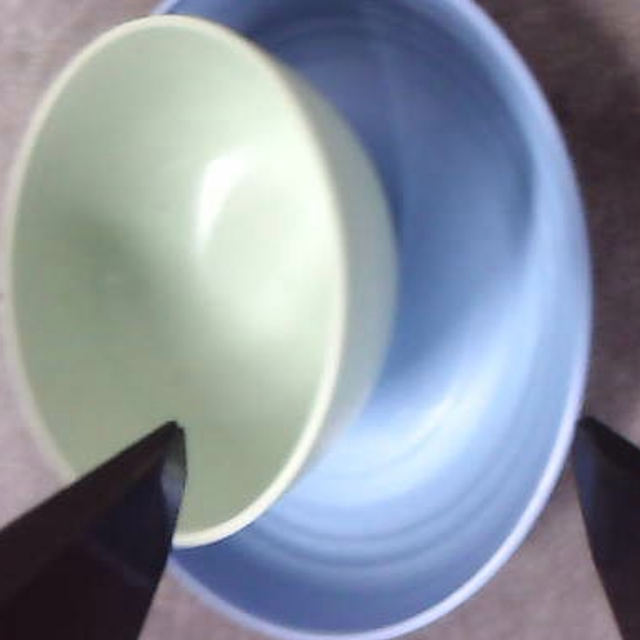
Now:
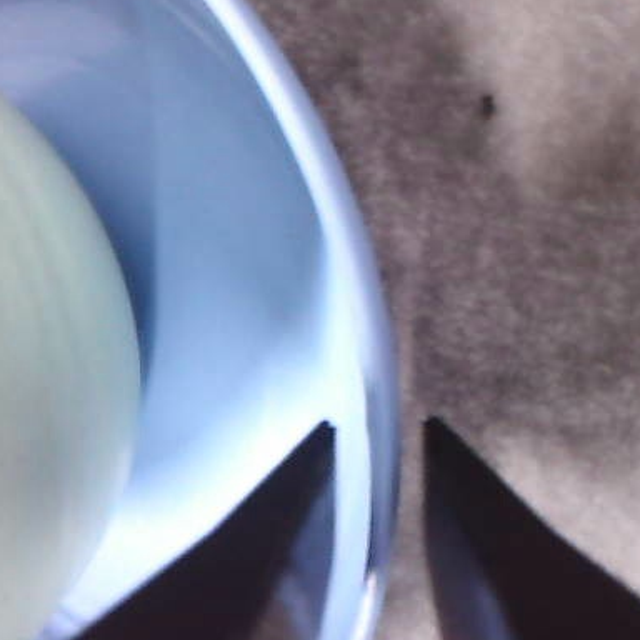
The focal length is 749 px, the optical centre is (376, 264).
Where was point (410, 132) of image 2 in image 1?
[600, 144]
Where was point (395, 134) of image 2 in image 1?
[589, 145]
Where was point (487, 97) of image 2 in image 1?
out of view
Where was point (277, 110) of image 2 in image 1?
[516, 123]
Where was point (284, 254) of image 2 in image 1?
[504, 220]
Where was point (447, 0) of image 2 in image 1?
[633, 61]
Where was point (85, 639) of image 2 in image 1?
on the gripper
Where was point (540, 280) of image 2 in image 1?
out of view
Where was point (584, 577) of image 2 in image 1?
on the gripper
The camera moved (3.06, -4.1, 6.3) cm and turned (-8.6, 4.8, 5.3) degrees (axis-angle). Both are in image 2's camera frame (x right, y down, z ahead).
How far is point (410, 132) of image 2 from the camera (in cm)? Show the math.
Same point in image 1: (600, 144)
Lens distortion: small
Corrected for the turn = (600, 144) rotated by (8.6, -4.8, -5.3) degrees = (523, 11)
Shift in y = 11 - 132 = -121 px
Pixels from centre = 11 - 264 = -253 px
Depth = (focal length · move down - pixels from centre · move ahead) / shift = (749 · (-4.1) - (-253) · 6.3) / (-121) = (-3070.9 - (-1593.9)) / (-121) = -1477 / (-121) = 12.2 cm
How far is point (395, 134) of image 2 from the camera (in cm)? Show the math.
Same point in image 1: (589, 145)
Lens distortion: small
Corrected for the turn = (589, 145) rotated by (8.6, -4.8, -5.3) degrees = (512, 13)
Shift in y = 13 - 134 = -121 px
Pixels from centre = 13 - 264 = -251 px
Depth = (focal length · move down - pixels from centre · move ahead) / shift = (749 · (-4.1) - (-251) · 6.3) / (-121) = (-3070.9 - (-1581.3)) / (-121) = -1489.6 / (-121) = 12.3 cm
